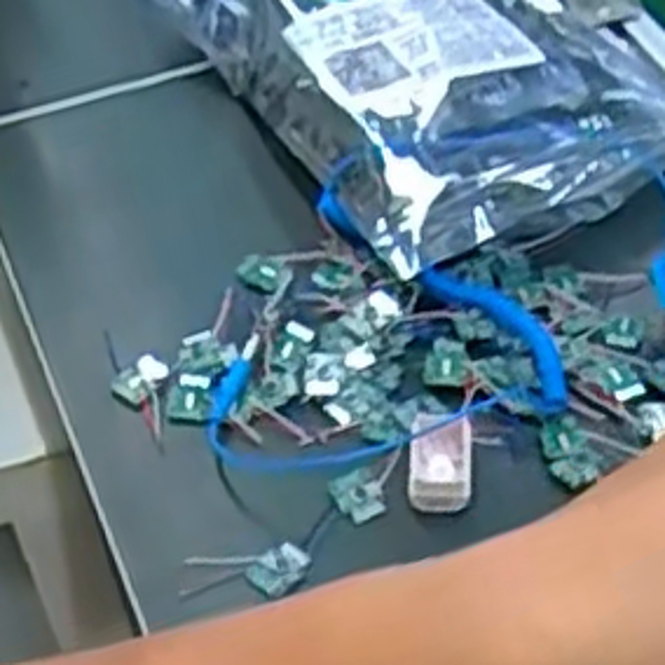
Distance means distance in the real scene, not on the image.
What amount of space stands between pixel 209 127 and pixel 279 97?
4.5 centimetres

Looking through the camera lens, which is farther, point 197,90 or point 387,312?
point 197,90

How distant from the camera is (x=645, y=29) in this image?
710 mm

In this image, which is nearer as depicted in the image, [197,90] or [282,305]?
[282,305]

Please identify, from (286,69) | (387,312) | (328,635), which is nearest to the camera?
(328,635)

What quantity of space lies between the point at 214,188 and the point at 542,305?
6.50 inches

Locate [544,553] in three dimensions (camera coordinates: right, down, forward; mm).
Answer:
(42, 44, 271)

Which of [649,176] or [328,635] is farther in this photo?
[649,176]

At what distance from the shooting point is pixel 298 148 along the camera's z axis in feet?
2.02

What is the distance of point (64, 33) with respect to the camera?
940mm

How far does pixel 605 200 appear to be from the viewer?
0.59 m

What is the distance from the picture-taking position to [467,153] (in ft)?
1.90

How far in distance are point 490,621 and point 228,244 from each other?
14.69 inches

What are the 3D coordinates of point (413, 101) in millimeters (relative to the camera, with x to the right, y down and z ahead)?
(35, -98, 601)

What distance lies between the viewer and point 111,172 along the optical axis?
64.7cm

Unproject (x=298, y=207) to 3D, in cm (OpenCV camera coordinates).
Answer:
(-1.5, -5.5, 61.6)

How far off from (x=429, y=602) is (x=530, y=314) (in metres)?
0.29

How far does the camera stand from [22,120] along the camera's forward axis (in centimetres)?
66.9

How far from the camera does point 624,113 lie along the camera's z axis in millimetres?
621

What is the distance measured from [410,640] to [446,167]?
0.34m

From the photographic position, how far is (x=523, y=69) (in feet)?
2.06

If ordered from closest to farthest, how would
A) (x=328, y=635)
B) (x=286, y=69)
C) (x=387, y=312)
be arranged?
(x=328, y=635), (x=387, y=312), (x=286, y=69)

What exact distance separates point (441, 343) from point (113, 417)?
0.434 ft
